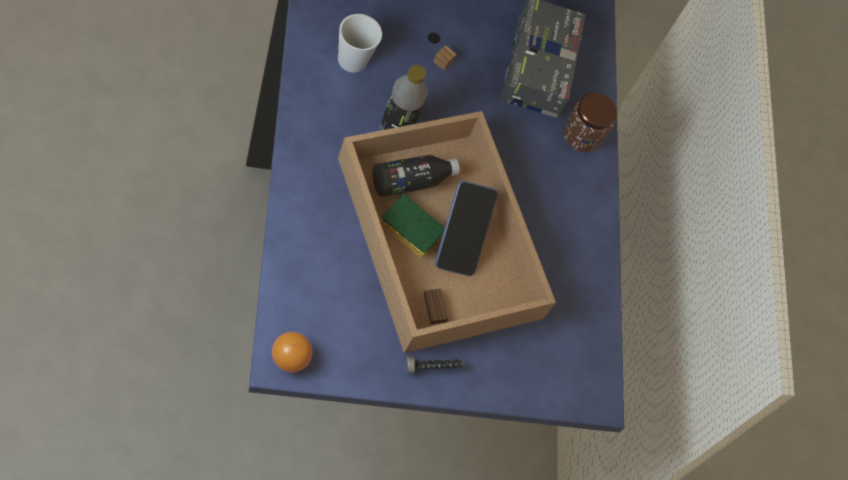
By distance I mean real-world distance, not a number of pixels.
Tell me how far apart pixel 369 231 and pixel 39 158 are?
4.305 feet

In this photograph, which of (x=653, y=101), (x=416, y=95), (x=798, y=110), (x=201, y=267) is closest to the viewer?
(x=416, y=95)

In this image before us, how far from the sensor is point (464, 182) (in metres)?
2.366

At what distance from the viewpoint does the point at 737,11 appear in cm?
253.5

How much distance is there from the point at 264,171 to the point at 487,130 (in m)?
1.135

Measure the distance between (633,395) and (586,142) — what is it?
0.592 meters

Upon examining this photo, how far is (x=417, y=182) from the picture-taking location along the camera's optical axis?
7.918ft

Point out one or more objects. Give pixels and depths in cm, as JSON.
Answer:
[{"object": "bottle", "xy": [405, 99], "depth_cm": 237.5}, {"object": "cup", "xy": [357, 41], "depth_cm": 254.3}]

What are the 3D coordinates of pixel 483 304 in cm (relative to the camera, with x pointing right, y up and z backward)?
(10.3, -11.1, -239.2)

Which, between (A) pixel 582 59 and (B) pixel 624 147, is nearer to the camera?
(A) pixel 582 59

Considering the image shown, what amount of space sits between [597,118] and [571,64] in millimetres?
134

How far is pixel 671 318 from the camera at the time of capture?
105.04 inches

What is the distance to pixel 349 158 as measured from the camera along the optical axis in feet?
7.841

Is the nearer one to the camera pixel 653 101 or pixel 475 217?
pixel 475 217

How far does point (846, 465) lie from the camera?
3460 mm

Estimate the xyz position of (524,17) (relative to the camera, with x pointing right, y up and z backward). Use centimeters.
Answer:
(18.8, 41.5, -258.5)

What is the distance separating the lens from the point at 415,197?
8.049 ft

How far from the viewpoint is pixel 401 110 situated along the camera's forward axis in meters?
2.401
